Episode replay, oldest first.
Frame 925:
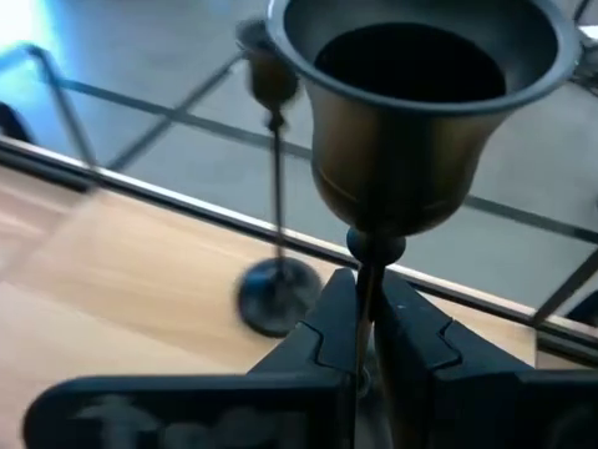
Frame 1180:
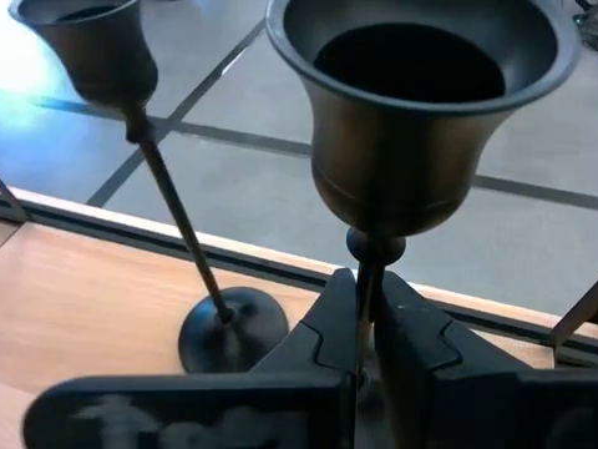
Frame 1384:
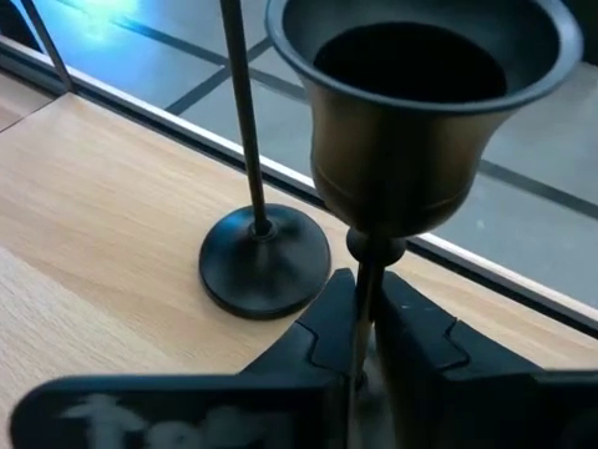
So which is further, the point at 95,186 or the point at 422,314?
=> Farther: the point at 95,186
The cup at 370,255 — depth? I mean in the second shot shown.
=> The camera is 0.09 m from the cup at 370,255.
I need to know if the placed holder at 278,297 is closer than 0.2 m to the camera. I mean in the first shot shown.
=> No.
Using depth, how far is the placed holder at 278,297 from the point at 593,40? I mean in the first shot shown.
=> It comes to 2.83 m.
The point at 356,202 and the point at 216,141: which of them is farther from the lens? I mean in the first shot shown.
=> the point at 216,141
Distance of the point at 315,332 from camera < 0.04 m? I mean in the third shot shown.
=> No.
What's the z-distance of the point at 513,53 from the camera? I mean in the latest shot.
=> It's roughly 0.08 m from the lens.
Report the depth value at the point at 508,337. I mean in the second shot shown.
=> Close to 0.25 m.
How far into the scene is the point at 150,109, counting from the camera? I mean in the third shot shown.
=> It's roughly 0.34 m from the lens.
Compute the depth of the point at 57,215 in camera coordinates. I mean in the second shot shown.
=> Approximately 0.38 m.
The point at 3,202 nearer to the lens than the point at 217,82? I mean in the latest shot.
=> Yes.
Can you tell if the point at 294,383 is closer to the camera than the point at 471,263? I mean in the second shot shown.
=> Yes.
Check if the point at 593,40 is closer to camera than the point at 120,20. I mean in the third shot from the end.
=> Yes.
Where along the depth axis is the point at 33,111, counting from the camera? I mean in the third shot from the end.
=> Roughly 1.98 m from the viewpoint.
